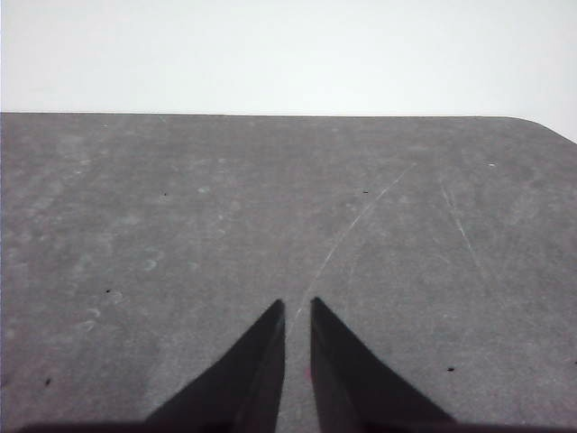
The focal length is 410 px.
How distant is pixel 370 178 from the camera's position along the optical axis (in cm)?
50.0

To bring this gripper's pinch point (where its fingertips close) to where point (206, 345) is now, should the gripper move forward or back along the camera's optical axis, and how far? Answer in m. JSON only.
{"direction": "forward", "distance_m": 0.149}

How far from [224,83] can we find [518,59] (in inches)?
18.56

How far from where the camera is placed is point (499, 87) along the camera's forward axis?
0.672 metres

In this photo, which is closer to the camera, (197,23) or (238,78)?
(197,23)

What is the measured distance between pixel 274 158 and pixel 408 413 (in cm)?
49.3

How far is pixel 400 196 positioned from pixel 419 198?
0.068 feet

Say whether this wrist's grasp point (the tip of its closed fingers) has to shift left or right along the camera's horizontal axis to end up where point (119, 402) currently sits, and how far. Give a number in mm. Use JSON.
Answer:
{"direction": "left", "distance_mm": 102}

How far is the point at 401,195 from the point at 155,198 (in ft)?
0.895

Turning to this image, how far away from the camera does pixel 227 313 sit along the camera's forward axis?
29.8 cm

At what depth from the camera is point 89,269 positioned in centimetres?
33.5

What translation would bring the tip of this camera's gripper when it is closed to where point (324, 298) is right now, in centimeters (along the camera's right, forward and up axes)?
(2.1, 19.1, -3.5)

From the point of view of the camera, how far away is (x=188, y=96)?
2.190ft

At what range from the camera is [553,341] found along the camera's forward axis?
11.24 inches

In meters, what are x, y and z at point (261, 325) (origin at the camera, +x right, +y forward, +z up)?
(-0.009, 0.103, -0.028)

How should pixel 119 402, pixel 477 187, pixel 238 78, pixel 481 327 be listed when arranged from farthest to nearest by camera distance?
pixel 238 78
pixel 477 187
pixel 481 327
pixel 119 402

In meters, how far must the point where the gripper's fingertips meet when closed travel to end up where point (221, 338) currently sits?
0.172

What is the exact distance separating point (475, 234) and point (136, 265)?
315mm

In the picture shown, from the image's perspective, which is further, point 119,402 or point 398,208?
point 398,208

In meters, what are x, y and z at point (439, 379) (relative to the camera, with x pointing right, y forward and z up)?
(0.090, 0.255, -0.103)

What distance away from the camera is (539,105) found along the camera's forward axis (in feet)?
2.263

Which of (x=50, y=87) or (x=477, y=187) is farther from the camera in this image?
(x=50, y=87)

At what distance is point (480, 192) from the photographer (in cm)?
47.5

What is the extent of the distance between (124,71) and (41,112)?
164mm

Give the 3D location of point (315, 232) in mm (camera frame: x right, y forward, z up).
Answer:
(20, 393, -17)

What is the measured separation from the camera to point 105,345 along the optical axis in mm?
269

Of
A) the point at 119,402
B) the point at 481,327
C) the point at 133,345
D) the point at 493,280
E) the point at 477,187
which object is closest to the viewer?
the point at 119,402
